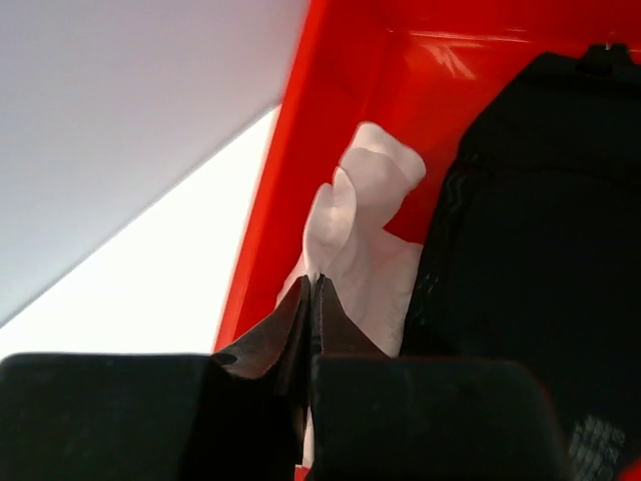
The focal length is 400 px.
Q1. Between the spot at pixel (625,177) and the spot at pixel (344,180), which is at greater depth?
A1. As for the spot at pixel (625,177) and the spot at pixel (344,180), the farther away is the spot at pixel (625,177).

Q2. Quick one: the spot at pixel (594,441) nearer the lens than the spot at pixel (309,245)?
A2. no

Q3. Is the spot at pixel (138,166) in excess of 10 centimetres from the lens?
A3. yes

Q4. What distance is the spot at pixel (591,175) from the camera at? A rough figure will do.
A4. The estimated depth of the spot at pixel (591,175) from the camera is 20 centimetres.

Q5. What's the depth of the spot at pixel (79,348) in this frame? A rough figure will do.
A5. Seen from the camera, the spot at pixel (79,348) lies at a depth of 39 centimetres.

